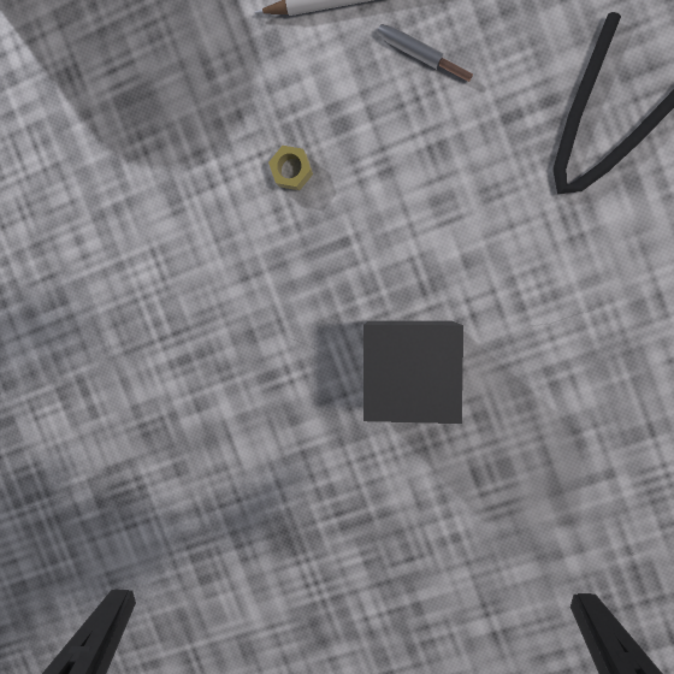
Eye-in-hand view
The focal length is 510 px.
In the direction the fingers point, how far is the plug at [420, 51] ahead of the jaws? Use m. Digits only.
0.203
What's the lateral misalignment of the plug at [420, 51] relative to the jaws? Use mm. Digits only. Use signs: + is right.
+34
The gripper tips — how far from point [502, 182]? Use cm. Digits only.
21.3
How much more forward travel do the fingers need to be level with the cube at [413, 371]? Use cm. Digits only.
11.4
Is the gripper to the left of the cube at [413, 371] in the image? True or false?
true
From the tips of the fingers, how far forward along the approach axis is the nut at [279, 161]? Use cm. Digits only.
19.0
